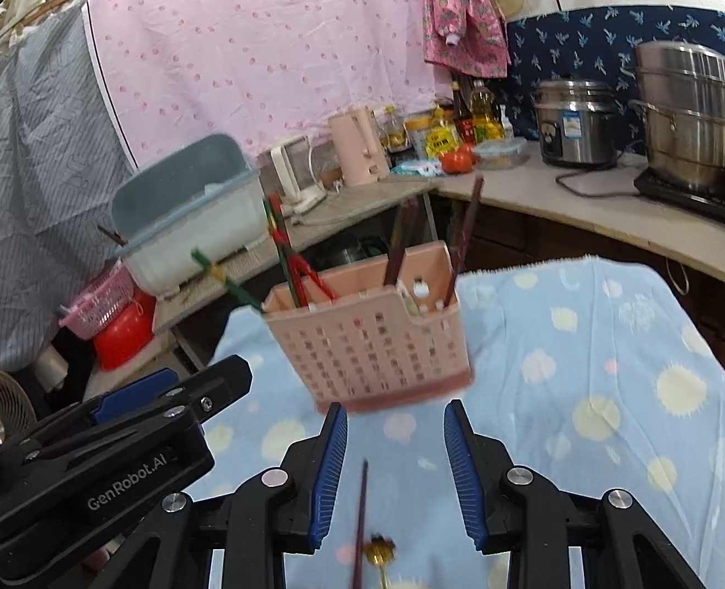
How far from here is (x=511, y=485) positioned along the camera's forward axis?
6.6 cm

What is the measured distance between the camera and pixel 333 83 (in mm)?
1004

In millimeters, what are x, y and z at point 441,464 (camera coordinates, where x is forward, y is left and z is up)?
(283, -72, -156)

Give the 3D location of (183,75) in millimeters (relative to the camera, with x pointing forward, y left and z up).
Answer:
(750, 536, 651)

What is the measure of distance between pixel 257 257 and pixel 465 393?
58.0 cm

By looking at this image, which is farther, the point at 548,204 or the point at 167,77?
the point at 167,77

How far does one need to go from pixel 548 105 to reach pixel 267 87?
0.819 m

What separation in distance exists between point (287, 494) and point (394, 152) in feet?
3.952

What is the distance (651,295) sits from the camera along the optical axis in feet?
1.068

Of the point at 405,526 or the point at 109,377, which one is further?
the point at 109,377

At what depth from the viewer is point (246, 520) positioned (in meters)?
0.059

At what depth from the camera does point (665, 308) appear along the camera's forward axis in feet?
0.995

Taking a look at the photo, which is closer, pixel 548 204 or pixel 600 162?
pixel 548 204

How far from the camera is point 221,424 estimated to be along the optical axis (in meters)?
0.417

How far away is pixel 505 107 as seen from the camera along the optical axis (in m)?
1.194

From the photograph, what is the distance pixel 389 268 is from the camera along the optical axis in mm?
281

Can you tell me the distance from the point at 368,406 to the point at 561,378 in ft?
0.698
